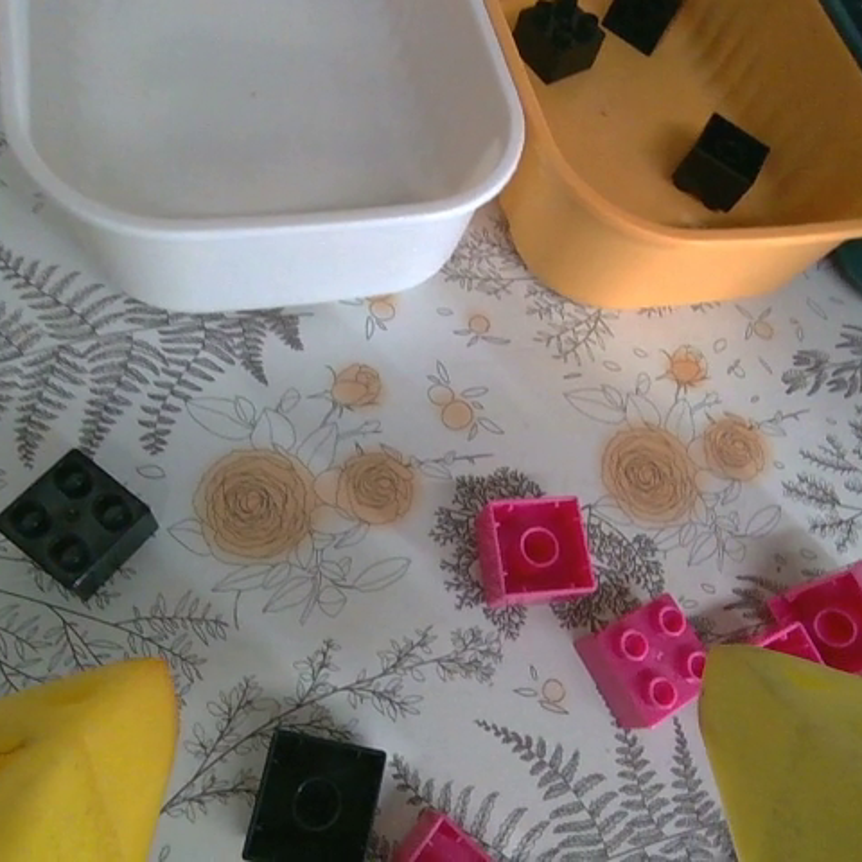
Q1. Which way, left or right, would the pink lego at pixel (643, 659) travel in the picture if someone kicked it straight away from the small black plastic block at pixel (78, 521)? Format: JSON
A1. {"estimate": "right"}

Q2. Suppose the photo fades out column by column, beginning on the left. Is the orange tray at pixel (604, 228) gone before the middle of the picture? Format: JSON
A2. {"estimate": "no"}

Q3. Tap the pink lego at pixel (643, 659) on its right side, camera view. Does the pink lego at pixel (643, 659) end up farther or closer, relative to the small black plastic block at pixel (78, 521)? Format: JSON
A3. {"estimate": "closer"}

Q4. Would you be wrong to say the orange tray at pixel (604, 228) is in neither the centre nor the left of the picture? Format: JSON
A4. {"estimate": "no"}

